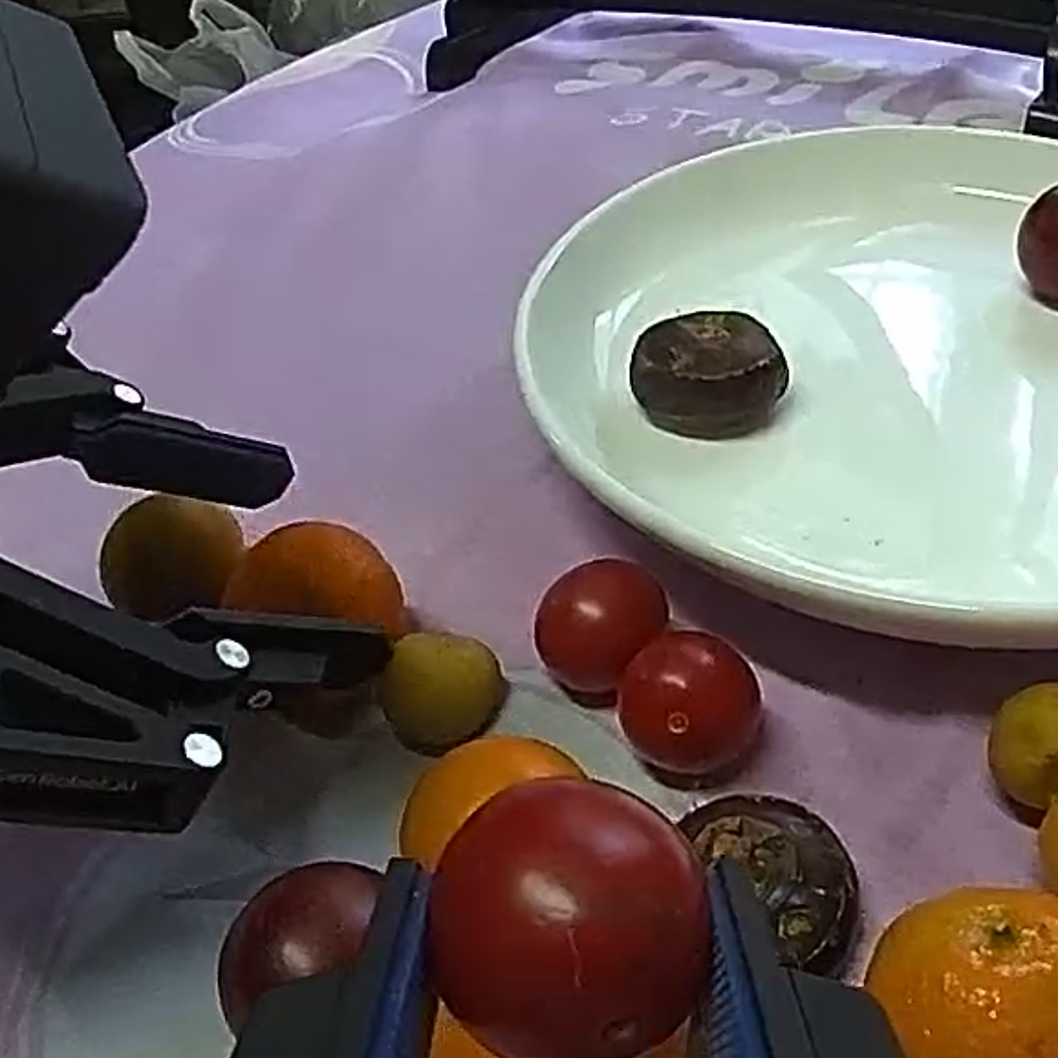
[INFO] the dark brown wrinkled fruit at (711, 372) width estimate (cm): 4.3
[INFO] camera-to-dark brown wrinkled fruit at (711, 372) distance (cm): 29.2
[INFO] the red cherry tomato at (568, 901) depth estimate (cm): 10.8
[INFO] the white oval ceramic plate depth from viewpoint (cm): 28.4
